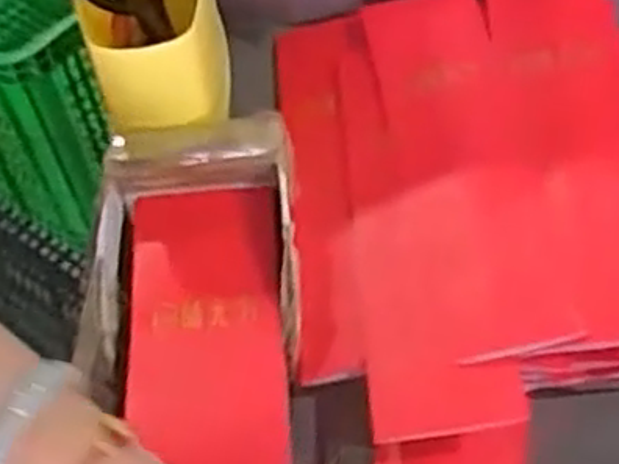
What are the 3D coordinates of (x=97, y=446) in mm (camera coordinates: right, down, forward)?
(-79, 81, 401)

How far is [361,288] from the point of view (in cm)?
55.2

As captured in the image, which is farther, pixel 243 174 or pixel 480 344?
pixel 243 174

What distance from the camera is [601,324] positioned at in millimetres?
507

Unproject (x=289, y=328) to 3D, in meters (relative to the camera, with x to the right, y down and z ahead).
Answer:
(-0.010, 0.049, 0.532)

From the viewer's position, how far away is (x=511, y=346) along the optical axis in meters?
0.509

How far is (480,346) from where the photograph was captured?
51.2 centimetres

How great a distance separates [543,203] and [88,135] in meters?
0.731

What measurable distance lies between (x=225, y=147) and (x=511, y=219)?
0.534ft

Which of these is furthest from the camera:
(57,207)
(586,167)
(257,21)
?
(57,207)

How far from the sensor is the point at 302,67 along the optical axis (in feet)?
2.253

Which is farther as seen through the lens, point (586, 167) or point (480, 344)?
point (586, 167)

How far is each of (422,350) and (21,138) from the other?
796mm

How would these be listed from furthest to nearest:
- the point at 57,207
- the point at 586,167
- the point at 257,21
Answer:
1. the point at 57,207
2. the point at 257,21
3. the point at 586,167

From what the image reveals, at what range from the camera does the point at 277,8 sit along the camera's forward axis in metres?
0.718

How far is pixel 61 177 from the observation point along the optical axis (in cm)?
122.1

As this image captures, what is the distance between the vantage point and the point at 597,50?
61.6 cm

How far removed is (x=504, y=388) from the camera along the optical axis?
499mm

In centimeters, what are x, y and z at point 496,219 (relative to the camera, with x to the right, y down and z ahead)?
(10.2, -0.7, 55.7)

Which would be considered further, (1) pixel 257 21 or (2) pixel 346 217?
(1) pixel 257 21

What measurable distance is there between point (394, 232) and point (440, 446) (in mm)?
120

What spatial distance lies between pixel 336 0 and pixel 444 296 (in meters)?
0.257
